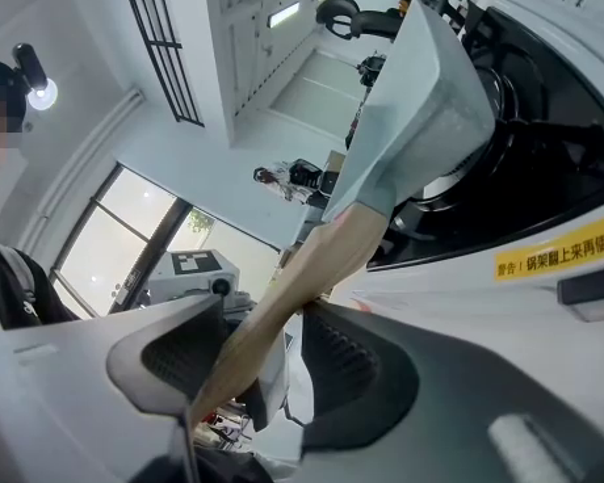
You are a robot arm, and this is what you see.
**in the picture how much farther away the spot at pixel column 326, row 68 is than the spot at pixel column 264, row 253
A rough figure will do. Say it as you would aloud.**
seventy-four centimetres

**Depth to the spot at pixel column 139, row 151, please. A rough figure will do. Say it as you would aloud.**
two hundred fifty-one centimetres

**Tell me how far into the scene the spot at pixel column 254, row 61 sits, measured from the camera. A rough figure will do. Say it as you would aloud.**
two hundred thirty-two centimetres

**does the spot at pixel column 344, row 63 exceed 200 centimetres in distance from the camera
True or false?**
true

